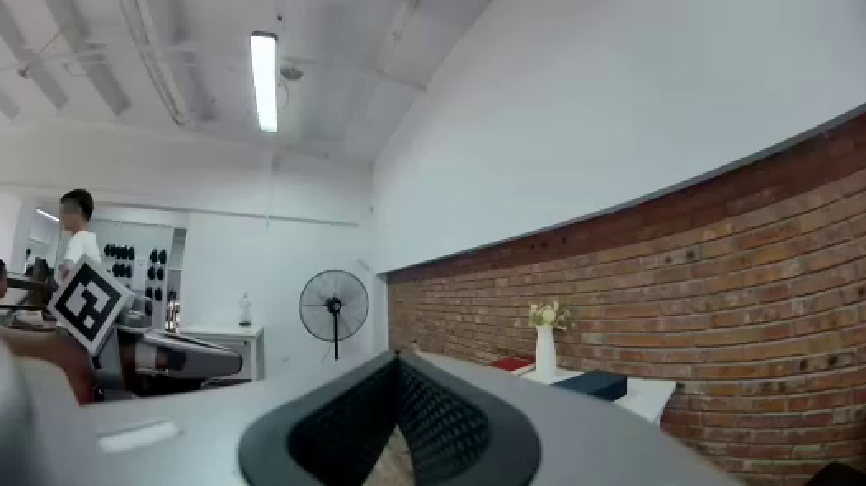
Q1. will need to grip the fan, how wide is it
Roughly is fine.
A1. 0.8 m

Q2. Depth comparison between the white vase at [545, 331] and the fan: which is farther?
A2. the fan

